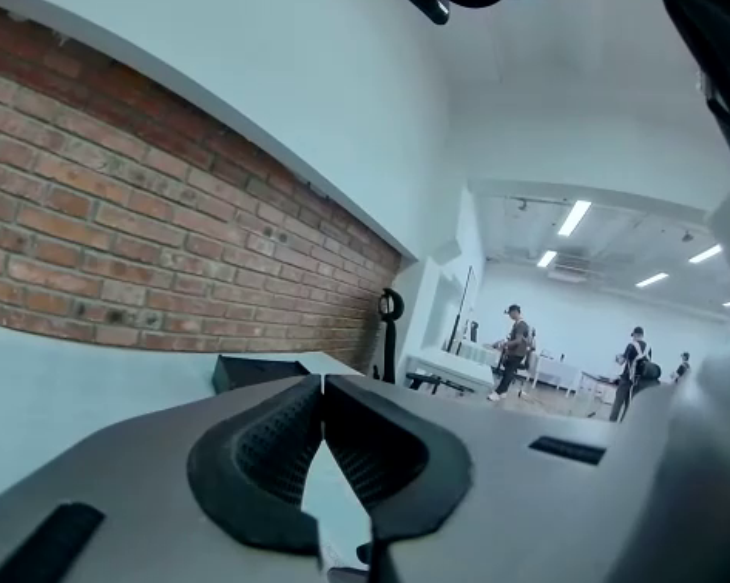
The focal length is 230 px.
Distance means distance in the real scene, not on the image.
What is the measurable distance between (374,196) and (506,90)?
1836 mm

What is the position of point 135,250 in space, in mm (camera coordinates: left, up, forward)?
(544, 84, 387)

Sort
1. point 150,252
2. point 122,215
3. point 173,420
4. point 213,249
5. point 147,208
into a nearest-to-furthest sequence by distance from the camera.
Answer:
point 173,420, point 122,215, point 147,208, point 150,252, point 213,249

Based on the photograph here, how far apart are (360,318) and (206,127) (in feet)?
3.918

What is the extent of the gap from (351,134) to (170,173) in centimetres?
62.8

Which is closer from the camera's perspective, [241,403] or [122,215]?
[241,403]

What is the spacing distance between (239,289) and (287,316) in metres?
0.258

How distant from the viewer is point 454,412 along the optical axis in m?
0.086

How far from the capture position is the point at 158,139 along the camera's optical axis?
1.147 feet

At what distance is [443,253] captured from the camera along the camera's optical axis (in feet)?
5.612

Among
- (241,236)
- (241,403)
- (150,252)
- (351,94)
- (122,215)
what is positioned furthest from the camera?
(351,94)

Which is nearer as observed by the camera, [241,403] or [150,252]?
[241,403]

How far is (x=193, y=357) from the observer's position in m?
0.567

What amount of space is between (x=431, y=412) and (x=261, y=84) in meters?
0.711

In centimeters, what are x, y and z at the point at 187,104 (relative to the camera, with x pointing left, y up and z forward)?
(43.9, 47.9, 37.0)

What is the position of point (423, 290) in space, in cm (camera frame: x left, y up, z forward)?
(-41.5, 0.2, 166.7)

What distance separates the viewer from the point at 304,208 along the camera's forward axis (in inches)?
32.51

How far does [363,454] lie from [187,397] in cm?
52.2

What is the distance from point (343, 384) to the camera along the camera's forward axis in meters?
0.104

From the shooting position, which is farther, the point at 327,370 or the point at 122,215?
the point at 327,370

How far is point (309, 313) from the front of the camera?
3.273 ft

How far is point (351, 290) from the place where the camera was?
1.236 meters

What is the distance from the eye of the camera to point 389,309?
1.380m
